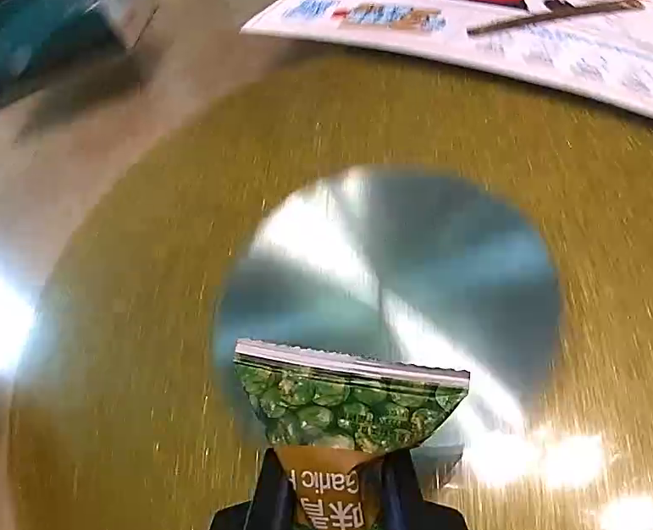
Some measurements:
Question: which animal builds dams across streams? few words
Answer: The beaver

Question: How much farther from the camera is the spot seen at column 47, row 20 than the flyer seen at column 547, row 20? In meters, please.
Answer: 0.069 metres

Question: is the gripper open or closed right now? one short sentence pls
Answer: It's closed on a snack packet.

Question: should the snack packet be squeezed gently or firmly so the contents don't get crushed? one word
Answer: Gently

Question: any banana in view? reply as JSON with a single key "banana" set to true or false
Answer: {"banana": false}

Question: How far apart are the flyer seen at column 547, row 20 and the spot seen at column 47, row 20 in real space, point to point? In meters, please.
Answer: 0.323 metres

